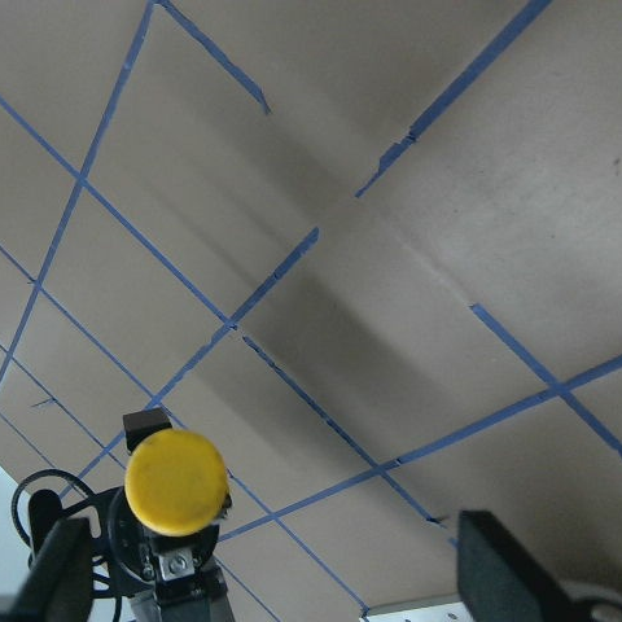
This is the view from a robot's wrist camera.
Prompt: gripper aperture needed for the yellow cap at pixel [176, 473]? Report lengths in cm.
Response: 5.7 centimeters

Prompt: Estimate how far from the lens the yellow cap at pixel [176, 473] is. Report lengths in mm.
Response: 339 millimeters

